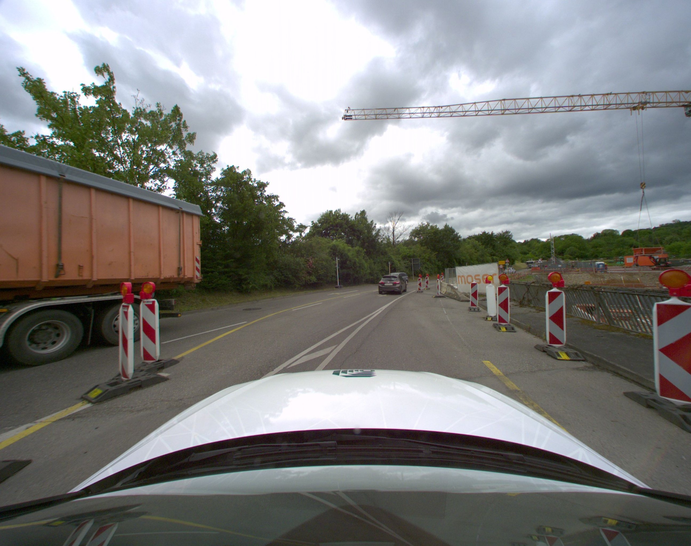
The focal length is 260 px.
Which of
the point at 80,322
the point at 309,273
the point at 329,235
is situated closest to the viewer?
the point at 80,322

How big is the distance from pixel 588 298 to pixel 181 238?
1176 cm

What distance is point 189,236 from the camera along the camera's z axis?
26.1ft

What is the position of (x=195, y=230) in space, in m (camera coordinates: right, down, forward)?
(-4.87, -1.28, 8.14)

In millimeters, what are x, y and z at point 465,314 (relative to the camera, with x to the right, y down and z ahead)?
(4317, 1607, 9696)

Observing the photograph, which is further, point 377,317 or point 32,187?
point 377,317

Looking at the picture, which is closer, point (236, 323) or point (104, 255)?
point (104, 255)

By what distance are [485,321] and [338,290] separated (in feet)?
57.1

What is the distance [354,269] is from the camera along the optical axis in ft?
94.7

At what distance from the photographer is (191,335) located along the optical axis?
6781 mm

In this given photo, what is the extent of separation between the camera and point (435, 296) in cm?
1741

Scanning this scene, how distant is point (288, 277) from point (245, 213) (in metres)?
7.06

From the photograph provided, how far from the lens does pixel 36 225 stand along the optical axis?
4.75 m

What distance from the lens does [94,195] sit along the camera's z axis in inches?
223

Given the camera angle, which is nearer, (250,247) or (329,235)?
(250,247)

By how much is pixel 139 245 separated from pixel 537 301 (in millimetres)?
13830

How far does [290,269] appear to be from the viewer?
21.3m

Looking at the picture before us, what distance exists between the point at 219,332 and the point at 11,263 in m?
3.90

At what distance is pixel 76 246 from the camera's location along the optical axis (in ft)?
17.3

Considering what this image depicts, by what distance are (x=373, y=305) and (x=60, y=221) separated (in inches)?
436

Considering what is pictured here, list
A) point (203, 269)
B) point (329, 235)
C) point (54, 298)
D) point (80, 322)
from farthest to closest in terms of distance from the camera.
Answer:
point (329, 235)
point (203, 269)
point (80, 322)
point (54, 298)

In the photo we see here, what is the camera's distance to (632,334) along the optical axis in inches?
206

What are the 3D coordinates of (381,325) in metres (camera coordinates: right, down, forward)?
(0.96, 1.62, 7.89)
